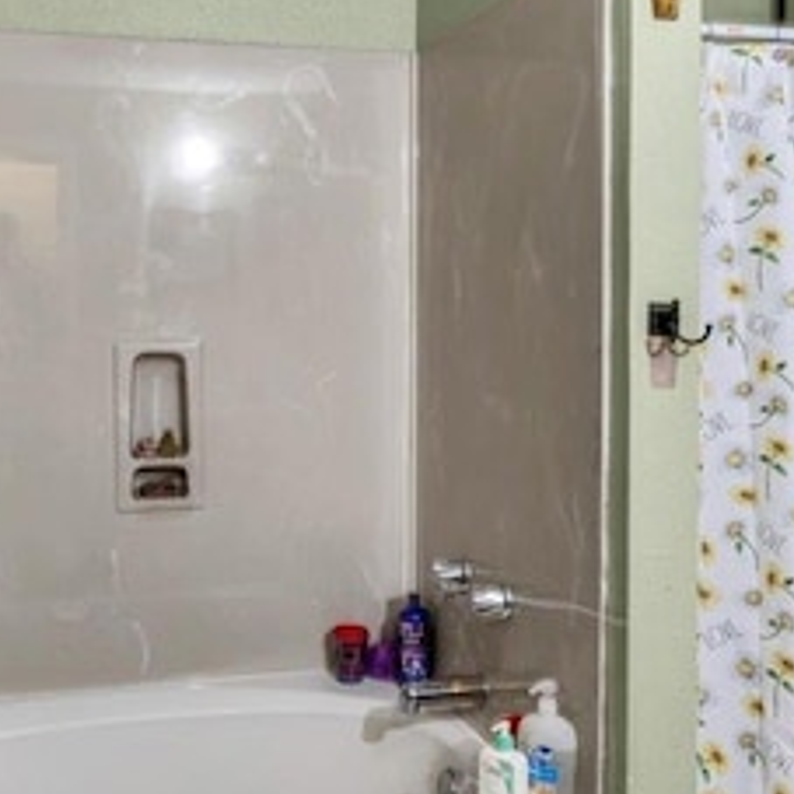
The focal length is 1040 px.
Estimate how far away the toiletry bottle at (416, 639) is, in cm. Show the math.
Edges: (414, 591), (414, 685)
Real size ≈ 19.8 cm
Size in pixels = 685 − 591 = 94 px
Depth = focal length × real size ÷ size in pixels = 1040 × 19.8 ÷ 94 = 219.1 cm
